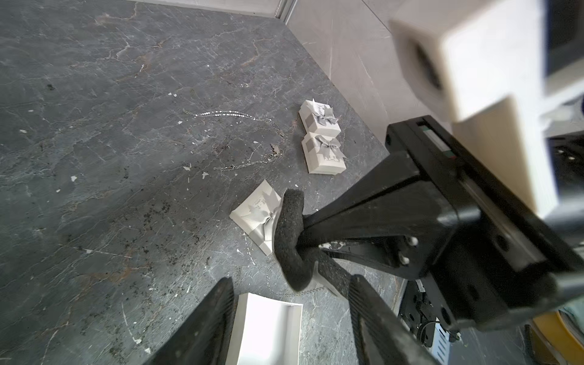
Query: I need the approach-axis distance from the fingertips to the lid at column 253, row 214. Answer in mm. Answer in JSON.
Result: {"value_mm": 165}
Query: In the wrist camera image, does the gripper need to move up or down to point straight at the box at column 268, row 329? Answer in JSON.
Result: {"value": "down"}
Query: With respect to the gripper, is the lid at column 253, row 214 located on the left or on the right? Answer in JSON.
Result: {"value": "left"}
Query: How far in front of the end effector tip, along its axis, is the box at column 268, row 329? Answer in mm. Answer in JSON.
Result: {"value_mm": 79}
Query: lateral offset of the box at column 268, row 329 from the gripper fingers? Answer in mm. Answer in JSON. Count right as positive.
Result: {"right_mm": -28}
